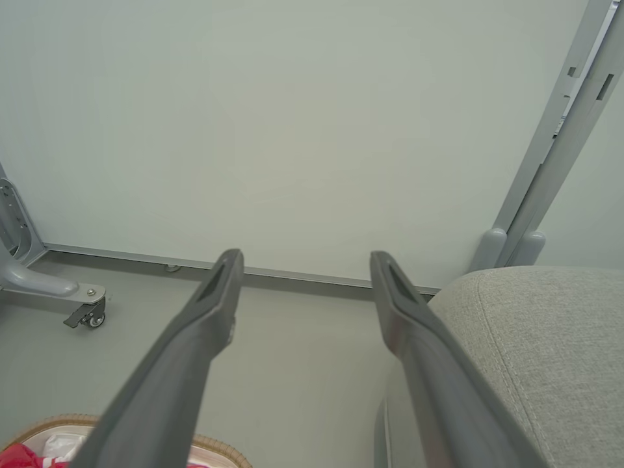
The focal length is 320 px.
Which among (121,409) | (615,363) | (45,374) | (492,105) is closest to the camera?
(121,409)

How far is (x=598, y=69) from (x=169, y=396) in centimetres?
63.8

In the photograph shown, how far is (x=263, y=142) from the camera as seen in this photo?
53.6 cm

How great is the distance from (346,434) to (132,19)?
71.1 cm

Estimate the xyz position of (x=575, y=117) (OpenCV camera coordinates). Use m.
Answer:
(0.396, -0.176, 0.484)

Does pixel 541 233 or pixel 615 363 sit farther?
pixel 541 233

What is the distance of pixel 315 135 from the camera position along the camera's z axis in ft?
1.720

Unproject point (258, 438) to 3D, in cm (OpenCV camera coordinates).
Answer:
(-8.3, 31.8, 48.5)

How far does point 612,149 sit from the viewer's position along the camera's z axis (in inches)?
19.64

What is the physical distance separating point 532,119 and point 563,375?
0.409 m

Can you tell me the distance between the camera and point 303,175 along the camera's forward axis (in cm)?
56.4

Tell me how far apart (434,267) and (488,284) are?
33.7 cm

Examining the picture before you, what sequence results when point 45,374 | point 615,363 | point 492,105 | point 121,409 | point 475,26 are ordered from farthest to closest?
point 45,374 → point 492,105 → point 475,26 → point 615,363 → point 121,409

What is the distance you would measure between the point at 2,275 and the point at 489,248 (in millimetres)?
934

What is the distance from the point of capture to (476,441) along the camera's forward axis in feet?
0.181

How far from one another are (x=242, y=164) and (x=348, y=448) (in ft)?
1.617

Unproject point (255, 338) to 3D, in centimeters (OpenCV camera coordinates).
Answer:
(-11.4, 21.2, 63.5)

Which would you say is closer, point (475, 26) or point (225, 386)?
point (475, 26)

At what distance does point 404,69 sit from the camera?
0.463 meters

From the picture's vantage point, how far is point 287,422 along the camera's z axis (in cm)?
50.8

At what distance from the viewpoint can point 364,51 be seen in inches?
17.83

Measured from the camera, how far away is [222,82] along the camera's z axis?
487mm

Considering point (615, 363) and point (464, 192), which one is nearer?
point (615, 363)
